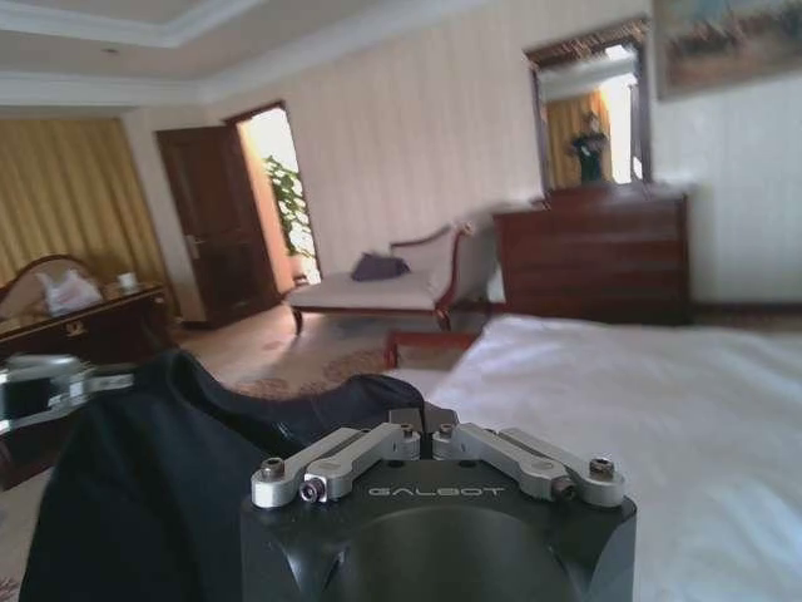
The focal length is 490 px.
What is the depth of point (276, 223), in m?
5.537
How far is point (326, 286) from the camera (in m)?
4.205
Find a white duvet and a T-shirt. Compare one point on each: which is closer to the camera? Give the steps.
White duvet: at (694, 408), depth ≈ 112.6 cm
T-shirt: at (589, 144), depth ≈ 320.6 cm
Depths: 112.6 < 320.6
Answer: white duvet
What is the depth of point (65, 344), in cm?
278.3
